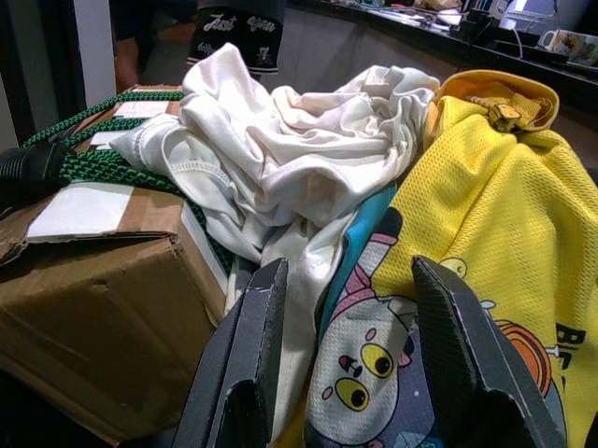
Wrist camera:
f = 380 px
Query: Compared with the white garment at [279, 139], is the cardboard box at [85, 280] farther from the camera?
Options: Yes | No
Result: No
